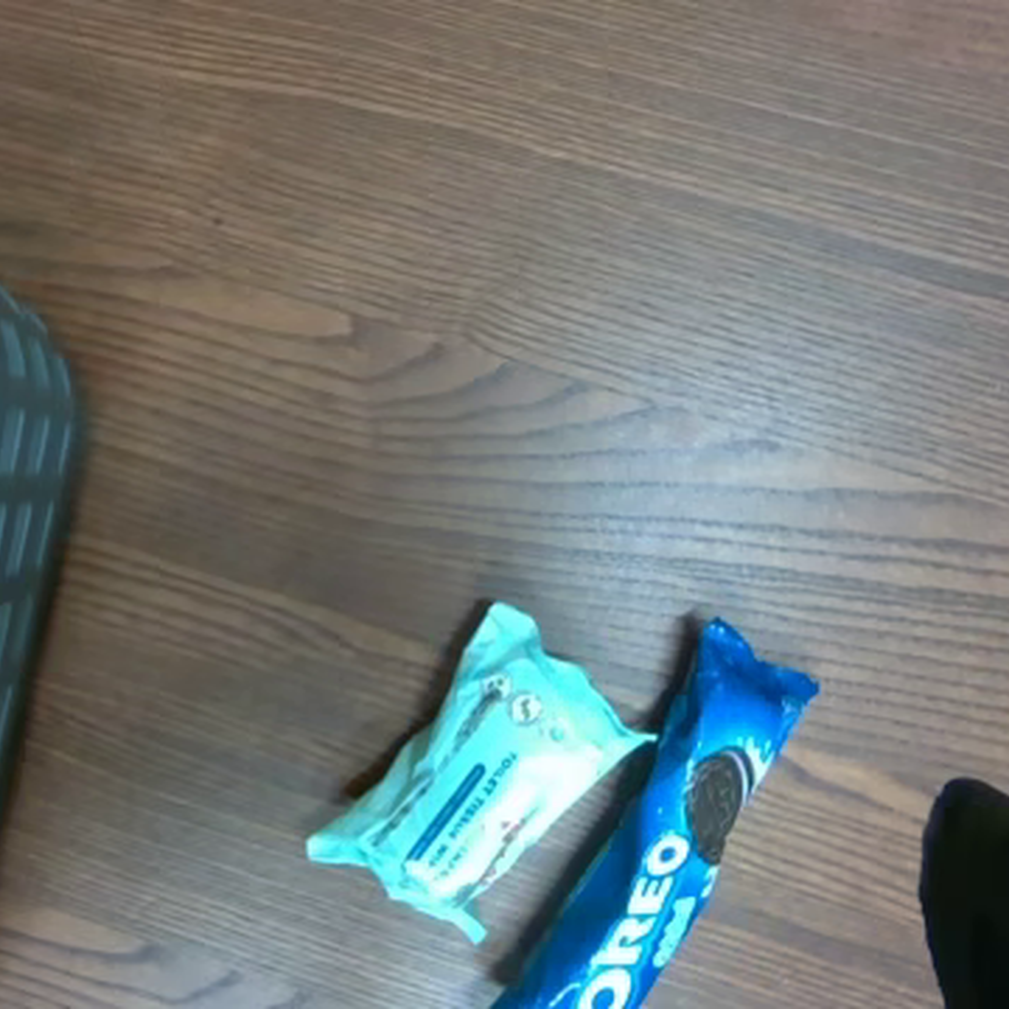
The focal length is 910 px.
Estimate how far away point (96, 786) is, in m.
0.40
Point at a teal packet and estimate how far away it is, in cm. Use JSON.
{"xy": [525, 741], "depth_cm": 35.7}
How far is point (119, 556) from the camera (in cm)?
39.6
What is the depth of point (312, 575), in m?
0.39
